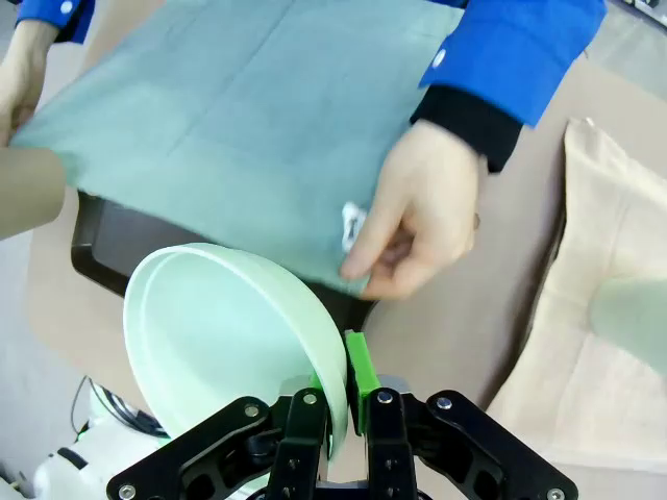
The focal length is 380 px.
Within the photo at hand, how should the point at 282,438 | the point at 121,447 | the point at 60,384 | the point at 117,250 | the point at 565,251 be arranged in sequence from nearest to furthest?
1. the point at 282,438
2. the point at 565,251
3. the point at 117,250
4. the point at 121,447
5. the point at 60,384

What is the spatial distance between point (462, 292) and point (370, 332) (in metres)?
0.103

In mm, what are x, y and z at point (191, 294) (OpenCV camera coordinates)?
(-72, 18, 175)

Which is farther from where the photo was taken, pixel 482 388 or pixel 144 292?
pixel 482 388

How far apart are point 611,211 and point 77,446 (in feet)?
2.657

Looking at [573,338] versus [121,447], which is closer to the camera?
[573,338]

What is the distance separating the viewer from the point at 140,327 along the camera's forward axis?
17.2cm

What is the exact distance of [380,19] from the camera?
0.373 m

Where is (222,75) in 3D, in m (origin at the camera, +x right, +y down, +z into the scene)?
(-0.137, -0.214, 0.395)

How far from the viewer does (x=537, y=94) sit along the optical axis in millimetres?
203

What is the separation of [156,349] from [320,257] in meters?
0.196

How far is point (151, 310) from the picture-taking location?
0.567ft

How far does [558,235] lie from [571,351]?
12.6cm

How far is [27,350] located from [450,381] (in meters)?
2.139

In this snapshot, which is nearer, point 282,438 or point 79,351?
point 282,438

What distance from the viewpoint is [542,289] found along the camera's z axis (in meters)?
0.332

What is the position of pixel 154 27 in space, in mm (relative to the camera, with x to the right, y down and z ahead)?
(-254, -317, 410)

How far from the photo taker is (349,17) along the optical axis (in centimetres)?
37.8

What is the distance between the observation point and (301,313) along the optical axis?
0.440ft

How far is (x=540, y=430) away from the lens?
337mm

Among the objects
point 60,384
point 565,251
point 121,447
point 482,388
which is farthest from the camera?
point 60,384

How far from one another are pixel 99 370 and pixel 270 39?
0.494 metres

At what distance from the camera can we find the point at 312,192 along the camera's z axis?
1.222ft
